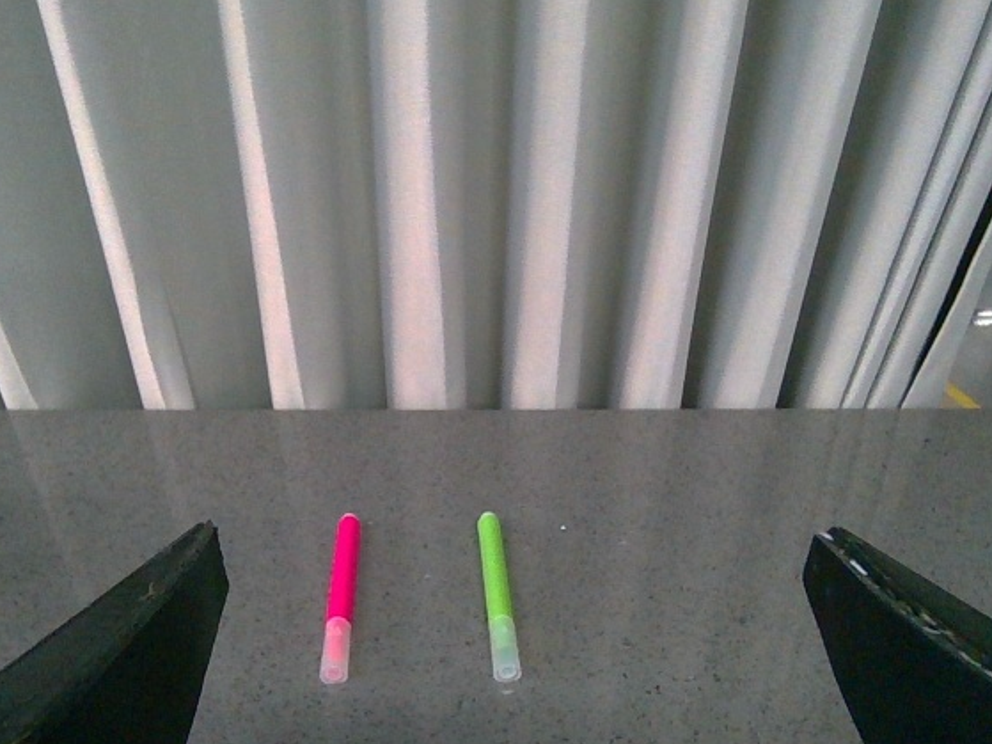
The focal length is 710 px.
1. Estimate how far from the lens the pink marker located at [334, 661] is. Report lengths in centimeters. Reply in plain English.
About 40cm.
